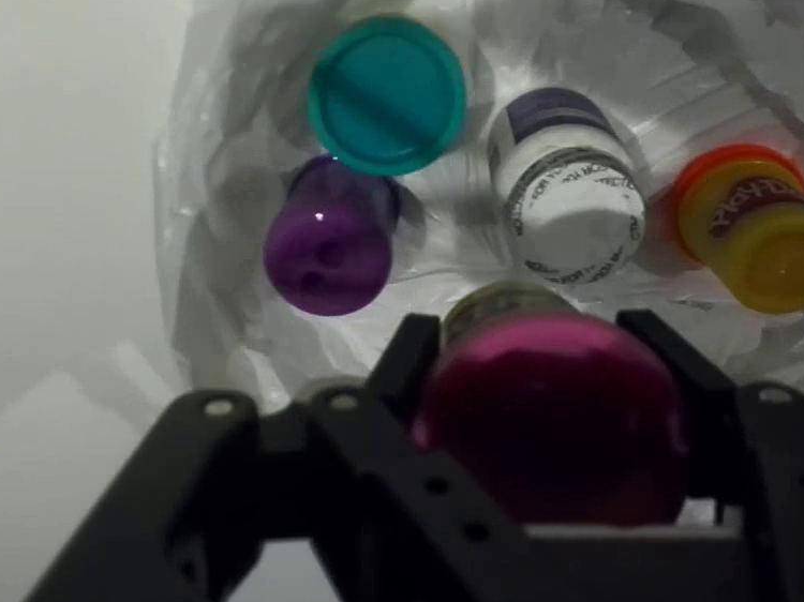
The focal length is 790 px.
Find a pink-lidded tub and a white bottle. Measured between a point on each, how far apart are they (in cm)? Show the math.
Pink-lidded tub: at (552, 419), depth: about 13.8 cm
White bottle: at (568, 196), depth: about 22.9 cm
Gap across the image: about 5.1 cm
Depth gap = 22.9 - 13.8 = 9.1 cm
Total distance = sqrt(gap across the image^2 + depth gap^2) = sqrt(5.1^2 + 9.1^2) = 10.4 cm
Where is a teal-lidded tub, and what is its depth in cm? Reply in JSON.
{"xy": [390, 92], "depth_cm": 25.1}
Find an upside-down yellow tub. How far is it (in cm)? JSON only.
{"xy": [762, 228], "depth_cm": 26.1}
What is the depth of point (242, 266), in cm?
29.0
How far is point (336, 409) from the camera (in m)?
0.121
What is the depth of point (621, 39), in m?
0.286
